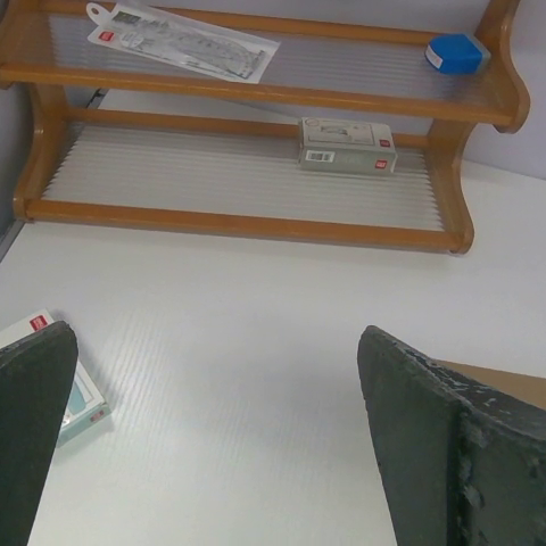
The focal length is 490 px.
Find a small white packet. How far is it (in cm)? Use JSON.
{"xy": [211, 50], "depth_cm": 47.9}
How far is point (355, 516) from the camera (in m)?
0.406
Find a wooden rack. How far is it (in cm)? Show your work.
Location: (40, 51)
Opposite edges: (34, 126), (520, 126)
Size in pixels = 520 - 34 = 486 px
Physical size ≈ 49.8 cm
Depth = focal length · physical size / size in pixels = 490 · 49.8 / 486 = 50.2 cm
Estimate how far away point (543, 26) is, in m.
0.506
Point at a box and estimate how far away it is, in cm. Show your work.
Location: (345, 147)
Opposite edges: (301, 142), (395, 151)
Size in pixels = √((395 - 301)² + (151 - 142)²) = 94 px
Physical size ≈ 11.1 cm
Depth = focal length · physical size / size in pixels = 490 · 11.1 / 94 = 57.9 cm
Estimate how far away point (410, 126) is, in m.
0.625
